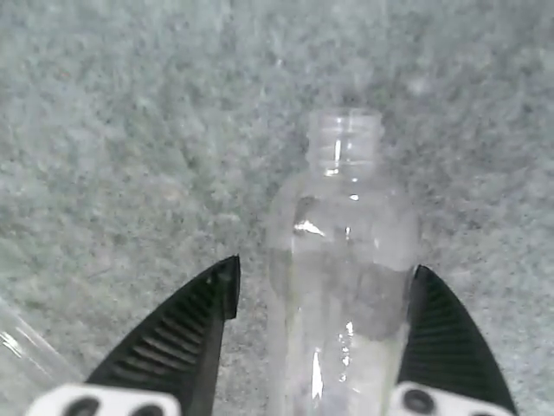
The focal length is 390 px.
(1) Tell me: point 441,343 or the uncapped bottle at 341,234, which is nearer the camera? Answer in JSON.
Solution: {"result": "point 441,343"}
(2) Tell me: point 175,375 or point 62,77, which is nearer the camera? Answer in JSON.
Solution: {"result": "point 175,375"}
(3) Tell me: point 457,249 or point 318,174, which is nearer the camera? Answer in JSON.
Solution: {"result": "point 318,174"}
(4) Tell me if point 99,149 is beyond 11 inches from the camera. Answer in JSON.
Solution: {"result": false}
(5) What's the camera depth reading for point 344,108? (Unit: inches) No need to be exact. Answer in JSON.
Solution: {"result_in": 5}
